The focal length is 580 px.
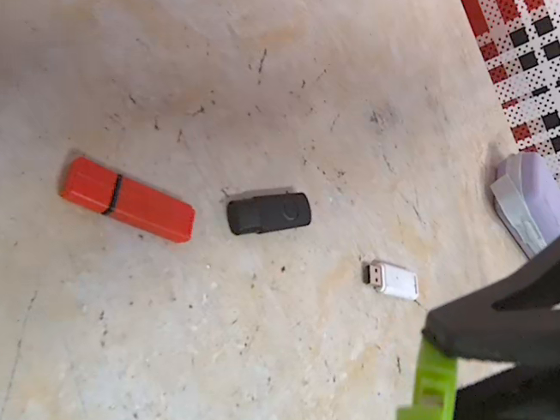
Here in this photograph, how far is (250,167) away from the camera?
1.099ft

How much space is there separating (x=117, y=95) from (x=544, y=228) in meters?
0.429

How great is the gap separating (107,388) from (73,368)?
0.016 m

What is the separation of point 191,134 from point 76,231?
0.077m

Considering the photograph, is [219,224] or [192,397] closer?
[192,397]

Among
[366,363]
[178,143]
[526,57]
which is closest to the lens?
[178,143]

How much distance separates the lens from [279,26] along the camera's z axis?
0.382 meters

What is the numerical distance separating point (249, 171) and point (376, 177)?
12.1 cm

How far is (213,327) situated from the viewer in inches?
11.61

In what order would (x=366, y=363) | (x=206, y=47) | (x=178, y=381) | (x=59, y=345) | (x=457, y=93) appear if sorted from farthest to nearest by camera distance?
(x=457, y=93) > (x=366, y=363) > (x=206, y=47) > (x=178, y=381) > (x=59, y=345)

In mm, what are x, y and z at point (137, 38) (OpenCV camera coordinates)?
(-66, -80, 303)

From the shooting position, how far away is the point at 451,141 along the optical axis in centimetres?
52.3

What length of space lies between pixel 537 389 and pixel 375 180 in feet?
0.926

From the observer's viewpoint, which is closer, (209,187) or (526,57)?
(209,187)

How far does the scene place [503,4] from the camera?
2.211 ft

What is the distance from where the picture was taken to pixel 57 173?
0.261 metres

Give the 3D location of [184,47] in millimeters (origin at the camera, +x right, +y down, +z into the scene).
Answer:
(-47, -81, 322)

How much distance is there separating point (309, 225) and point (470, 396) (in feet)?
0.711

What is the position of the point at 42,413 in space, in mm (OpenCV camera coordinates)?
(-81, 67, 238)

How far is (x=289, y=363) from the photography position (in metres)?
0.321

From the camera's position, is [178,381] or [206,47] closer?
[178,381]

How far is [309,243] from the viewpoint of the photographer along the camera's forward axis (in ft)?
1.160

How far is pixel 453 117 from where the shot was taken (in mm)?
535
